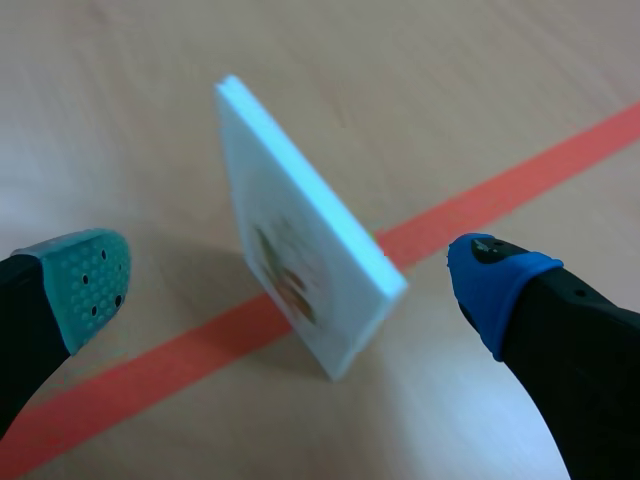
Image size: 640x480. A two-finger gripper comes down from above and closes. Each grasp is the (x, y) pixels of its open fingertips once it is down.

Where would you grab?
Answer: [[214, 139], [404, 372]]

